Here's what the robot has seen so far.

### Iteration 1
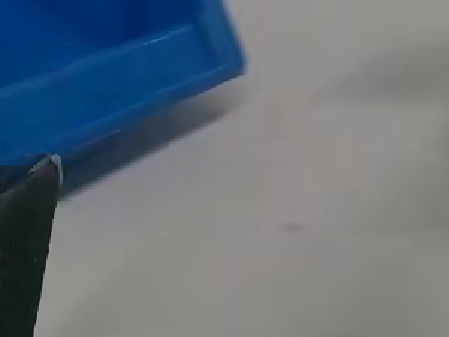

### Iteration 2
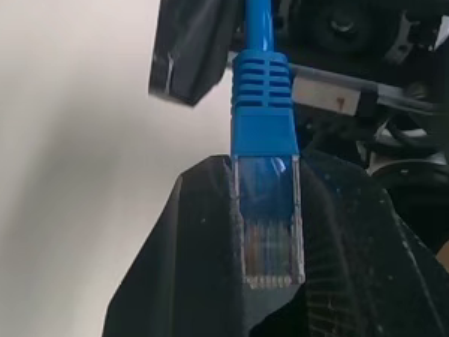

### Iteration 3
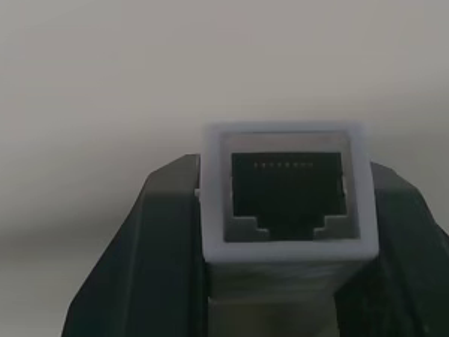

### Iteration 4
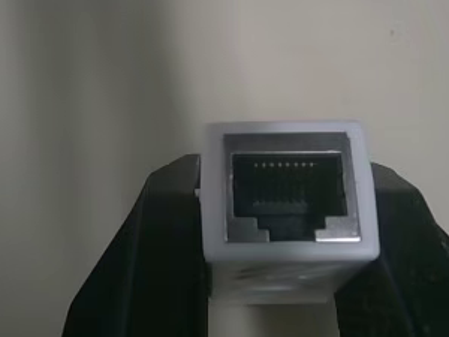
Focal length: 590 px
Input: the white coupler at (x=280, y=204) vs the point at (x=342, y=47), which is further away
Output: the point at (x=342, y=47)
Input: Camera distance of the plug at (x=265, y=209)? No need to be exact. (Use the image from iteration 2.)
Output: 4 in
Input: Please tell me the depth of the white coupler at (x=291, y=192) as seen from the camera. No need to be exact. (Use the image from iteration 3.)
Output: 3 in
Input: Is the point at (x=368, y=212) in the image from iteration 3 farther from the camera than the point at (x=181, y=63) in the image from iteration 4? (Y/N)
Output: N
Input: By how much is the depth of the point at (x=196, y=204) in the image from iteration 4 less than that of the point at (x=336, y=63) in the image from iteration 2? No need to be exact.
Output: 3 in
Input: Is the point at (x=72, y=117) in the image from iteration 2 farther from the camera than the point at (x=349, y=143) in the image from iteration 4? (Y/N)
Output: Y
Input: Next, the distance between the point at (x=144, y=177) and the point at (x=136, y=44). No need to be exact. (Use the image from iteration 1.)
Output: 2 in
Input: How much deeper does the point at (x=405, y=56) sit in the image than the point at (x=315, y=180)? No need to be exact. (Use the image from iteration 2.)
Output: 3 in
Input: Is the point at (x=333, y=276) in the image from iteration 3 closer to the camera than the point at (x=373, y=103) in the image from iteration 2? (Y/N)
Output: Y
